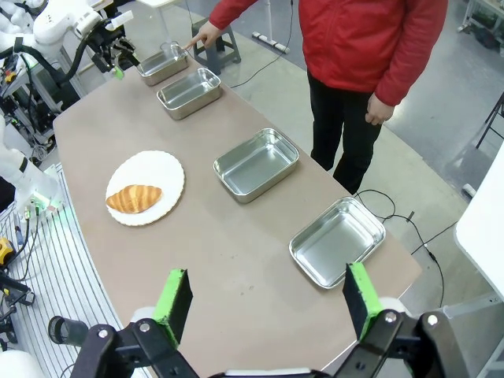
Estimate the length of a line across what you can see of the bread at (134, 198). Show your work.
True size ~ 6.8 cm
Edges: (134, 185), (134, 213)
Apparent size = 213 - 185 = 28 px
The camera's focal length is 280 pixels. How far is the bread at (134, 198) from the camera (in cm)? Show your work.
Depth = focal length * true size / apparent size = 280 * 6.8 / 28 = 68.0 cm
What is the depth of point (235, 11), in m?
0.81
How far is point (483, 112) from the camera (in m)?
1.84
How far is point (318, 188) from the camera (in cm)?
65.9
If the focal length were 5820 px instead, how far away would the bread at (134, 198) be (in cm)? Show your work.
Depth = focal length * true size / apparent size = 5820 * 6.8 / 28 = 1413.4 cm
